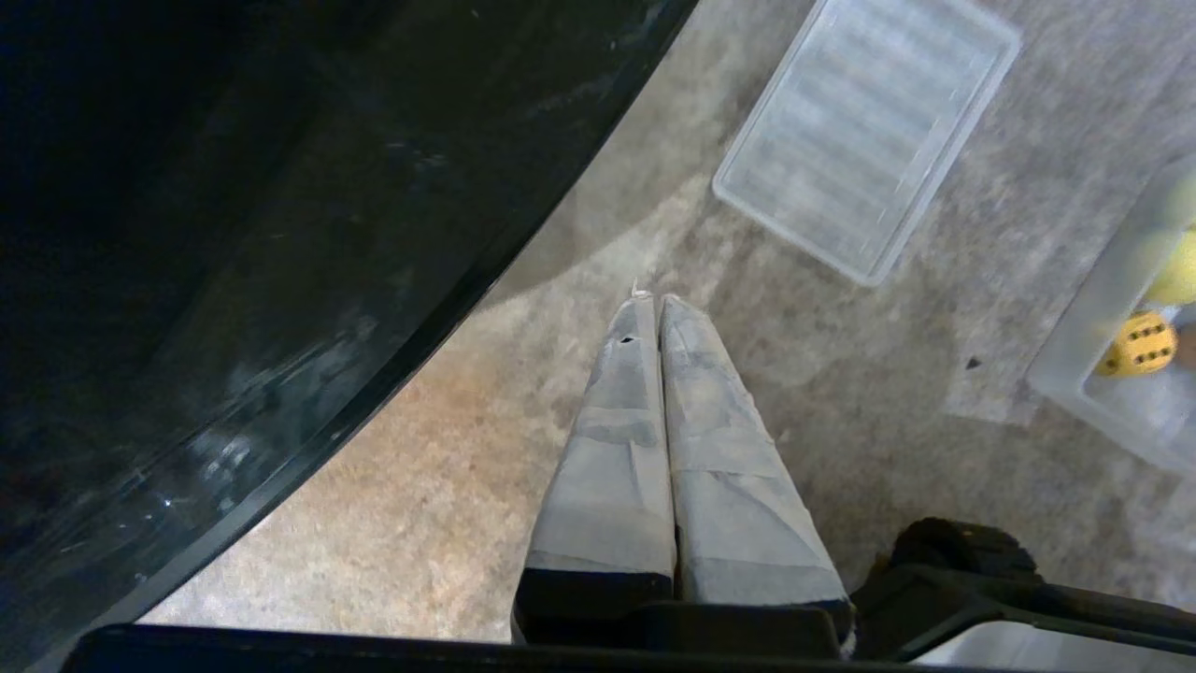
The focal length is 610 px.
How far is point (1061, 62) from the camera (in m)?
0.57
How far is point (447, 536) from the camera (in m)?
0.57
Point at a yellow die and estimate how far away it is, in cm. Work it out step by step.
Pixel: (1140, 353)
Opposite edges: (1124, 377), (1163, 318)
Size in the image = √((1163 - 1124)² + (377 - 318)²) = 71 px
Actual size ≈ 5.9 cm
Distance from the camera = focal length · actual size / size in the image = 610 · 5.9 / 71 = 50.7 cm
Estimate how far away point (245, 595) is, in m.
0.56
